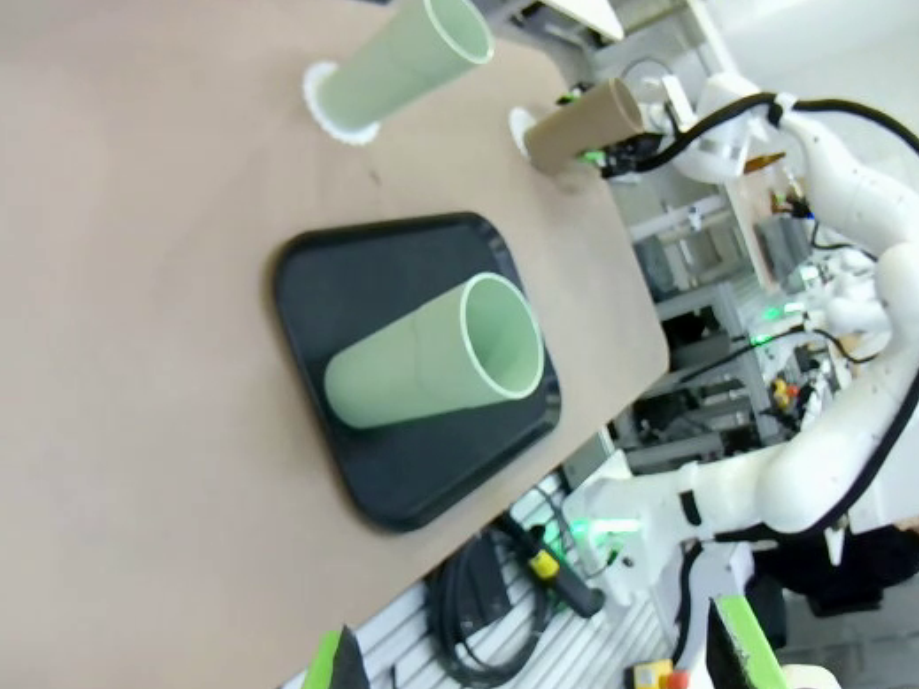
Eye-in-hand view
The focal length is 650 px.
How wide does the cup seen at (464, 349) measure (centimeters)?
7.2

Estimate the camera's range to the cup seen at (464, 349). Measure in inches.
15.5

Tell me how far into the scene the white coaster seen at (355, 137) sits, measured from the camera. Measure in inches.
23.5

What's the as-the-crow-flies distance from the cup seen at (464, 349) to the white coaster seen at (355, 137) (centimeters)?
32.6

